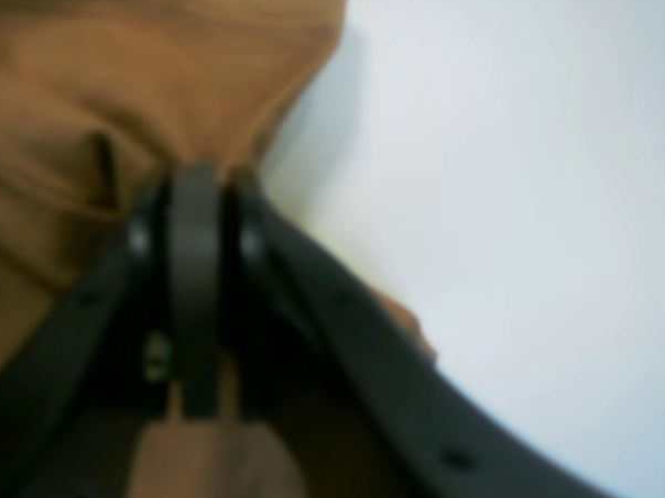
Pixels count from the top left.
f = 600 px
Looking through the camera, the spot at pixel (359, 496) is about 7.0 centimetres away.
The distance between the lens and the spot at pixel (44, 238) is 11.8 centimetres.
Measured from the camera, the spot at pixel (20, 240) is 11.7 centimetres away.
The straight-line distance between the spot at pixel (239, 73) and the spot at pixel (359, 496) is 9.5 centimetres.
